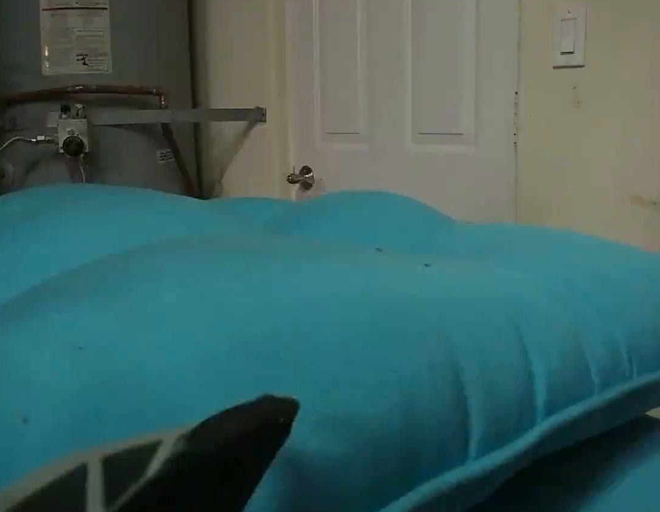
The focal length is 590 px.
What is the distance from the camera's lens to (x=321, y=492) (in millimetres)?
140

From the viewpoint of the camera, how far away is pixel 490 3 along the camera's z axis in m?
1.185

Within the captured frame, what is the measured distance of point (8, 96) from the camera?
5.533 ft

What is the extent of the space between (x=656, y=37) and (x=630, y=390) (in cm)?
93.3

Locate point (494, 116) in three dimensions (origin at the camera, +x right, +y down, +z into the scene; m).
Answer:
(0.341, -0.302, 1.220)

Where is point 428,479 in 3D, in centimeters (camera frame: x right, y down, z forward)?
(2.5, 6.2, 15.8)

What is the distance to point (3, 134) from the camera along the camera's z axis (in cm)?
174.4

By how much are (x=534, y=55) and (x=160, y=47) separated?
1.178 meters

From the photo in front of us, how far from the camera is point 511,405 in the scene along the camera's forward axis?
178 mm

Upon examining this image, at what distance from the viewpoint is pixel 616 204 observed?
1.021 metres

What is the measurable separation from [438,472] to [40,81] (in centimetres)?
180.2

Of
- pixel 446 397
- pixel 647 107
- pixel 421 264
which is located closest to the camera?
pixel 446 397

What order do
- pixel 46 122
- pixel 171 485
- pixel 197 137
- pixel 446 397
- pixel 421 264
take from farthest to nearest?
pixel 197 137, pixel 46 122, pixel 421 264, pixel 446 397, pixel 171 485

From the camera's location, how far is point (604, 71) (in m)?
0.997

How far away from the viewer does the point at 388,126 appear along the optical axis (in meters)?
1.479

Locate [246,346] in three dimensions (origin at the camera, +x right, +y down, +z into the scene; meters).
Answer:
(-0.021, 0.022, 0.151)

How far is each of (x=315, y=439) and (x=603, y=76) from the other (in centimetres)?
106.4

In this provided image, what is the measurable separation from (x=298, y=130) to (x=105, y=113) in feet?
1.721

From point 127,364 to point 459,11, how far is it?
1284 mm

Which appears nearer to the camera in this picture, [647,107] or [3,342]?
[3,342]

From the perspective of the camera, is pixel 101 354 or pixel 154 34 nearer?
pixel 101 354

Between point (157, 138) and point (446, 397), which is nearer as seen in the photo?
point (446, 397)

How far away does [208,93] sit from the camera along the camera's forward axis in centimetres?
203.2
